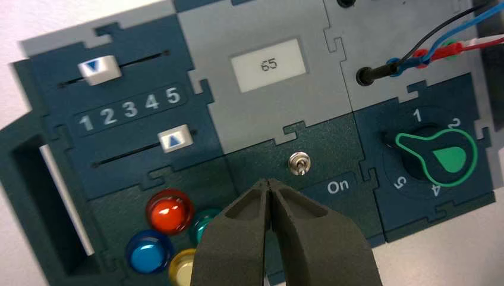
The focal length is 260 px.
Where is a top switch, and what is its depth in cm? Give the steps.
Pixel: (298, 164)
Opposite edges: (299, 151), (299, 175)
Apparent size = 175 - 151 = 24 px
Physical size ≈ 1.7 cm
Distance = focal length * physical size / apparent size = 260 * 1.7 / 24 = 18.4 cm
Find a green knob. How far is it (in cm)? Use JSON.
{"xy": [441, 158], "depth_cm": 17.8}
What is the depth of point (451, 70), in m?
0.19
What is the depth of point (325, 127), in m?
0.19
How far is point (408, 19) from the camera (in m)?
0.19
